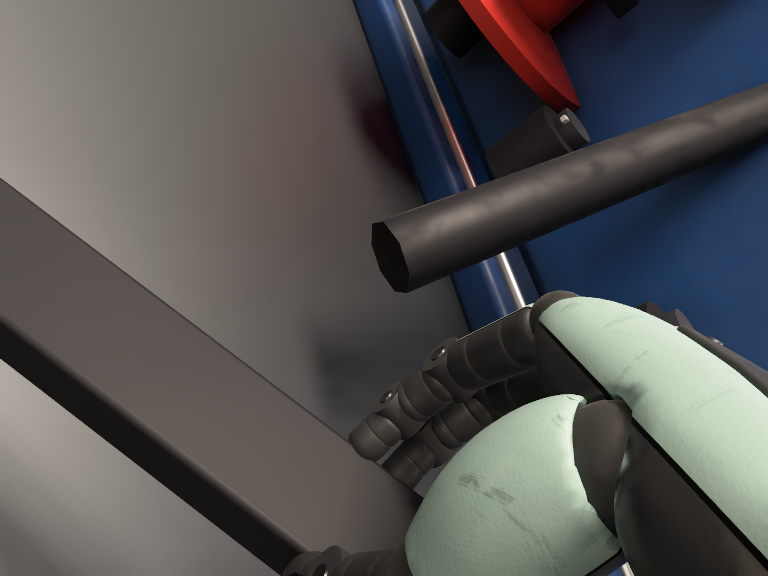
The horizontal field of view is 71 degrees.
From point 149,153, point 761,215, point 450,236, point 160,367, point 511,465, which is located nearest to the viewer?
point 511,465

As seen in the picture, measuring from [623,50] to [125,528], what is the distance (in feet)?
1.961

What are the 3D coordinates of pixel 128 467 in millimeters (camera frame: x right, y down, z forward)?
(-127, 89, 267)

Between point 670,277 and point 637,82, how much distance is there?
203mm

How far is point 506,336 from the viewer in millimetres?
126

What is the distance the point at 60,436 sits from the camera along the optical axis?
253 mm

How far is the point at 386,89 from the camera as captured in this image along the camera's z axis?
68.9cm

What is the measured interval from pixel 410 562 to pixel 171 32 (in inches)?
19.23

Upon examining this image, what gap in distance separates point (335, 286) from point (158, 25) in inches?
10.35

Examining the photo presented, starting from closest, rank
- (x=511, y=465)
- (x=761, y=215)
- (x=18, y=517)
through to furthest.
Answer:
(x=511, y=465), (x=18, y=517), (x=761, y=215)

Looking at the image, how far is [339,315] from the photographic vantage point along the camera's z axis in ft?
1.414

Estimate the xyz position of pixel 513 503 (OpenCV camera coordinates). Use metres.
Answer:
(0.018, 0.029, 0.073)

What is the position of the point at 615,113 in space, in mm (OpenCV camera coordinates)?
(238, -180, 552)

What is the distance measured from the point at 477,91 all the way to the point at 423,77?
71 mm

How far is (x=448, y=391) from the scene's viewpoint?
147 mm

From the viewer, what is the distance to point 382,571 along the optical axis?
91 mm

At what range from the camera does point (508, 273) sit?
560 millimetres

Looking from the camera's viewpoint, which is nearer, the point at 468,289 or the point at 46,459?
the point at 46,459

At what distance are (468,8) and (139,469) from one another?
1.487 ft

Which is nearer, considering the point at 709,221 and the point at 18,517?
the point at 18,517

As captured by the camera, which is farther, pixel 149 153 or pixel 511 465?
pixel 149 153

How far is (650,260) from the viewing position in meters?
0.509

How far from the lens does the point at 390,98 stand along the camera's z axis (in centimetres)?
68.1
